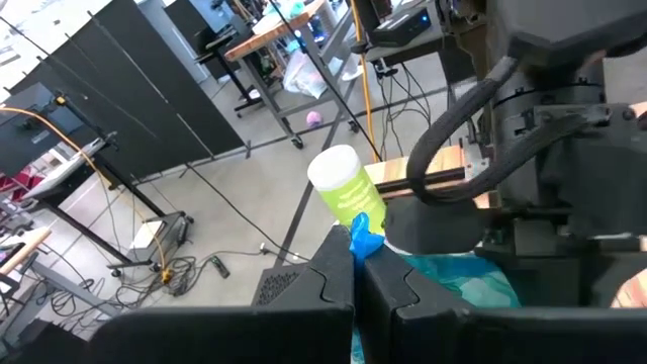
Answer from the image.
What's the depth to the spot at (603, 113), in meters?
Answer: ~0.160 meters.
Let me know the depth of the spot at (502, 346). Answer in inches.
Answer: ~1.4 inches.
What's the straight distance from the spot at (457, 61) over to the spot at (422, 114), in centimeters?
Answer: ~44.2 centimeters.
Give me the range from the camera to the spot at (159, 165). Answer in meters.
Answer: ~4.016 meters.
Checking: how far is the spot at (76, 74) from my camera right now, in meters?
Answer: ~3.266 meters.
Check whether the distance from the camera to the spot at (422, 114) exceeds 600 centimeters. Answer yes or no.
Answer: No.
